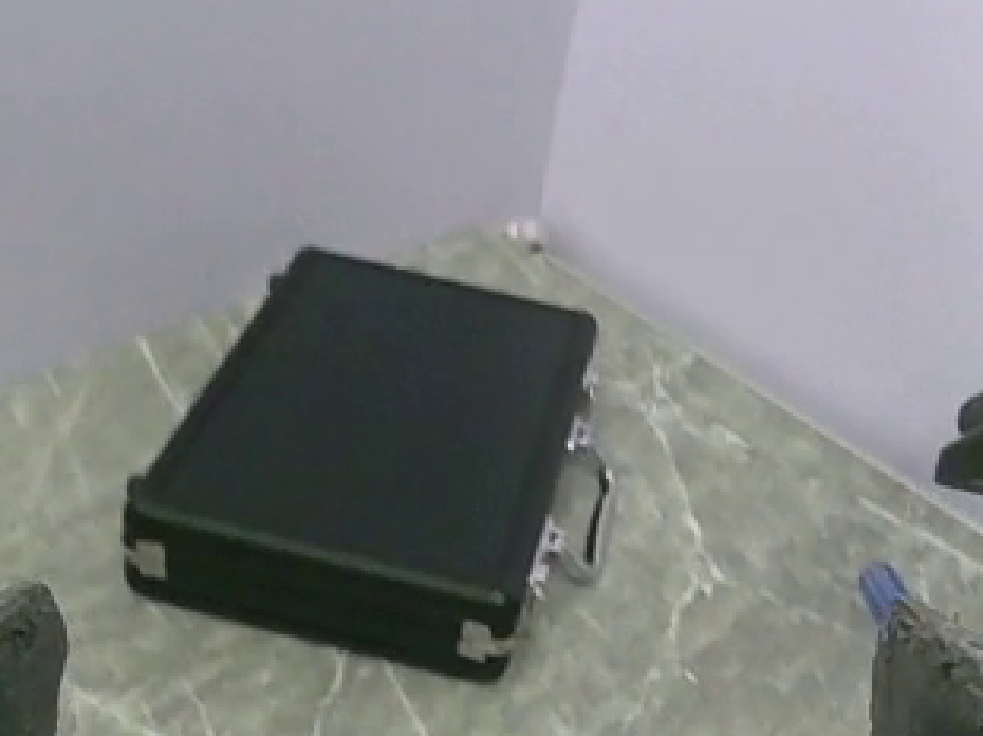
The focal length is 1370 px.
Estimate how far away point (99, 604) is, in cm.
71.1
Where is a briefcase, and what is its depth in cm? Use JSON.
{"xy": [340, 509], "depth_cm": 70.7}
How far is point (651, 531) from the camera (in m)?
0.836
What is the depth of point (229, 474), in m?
0.713
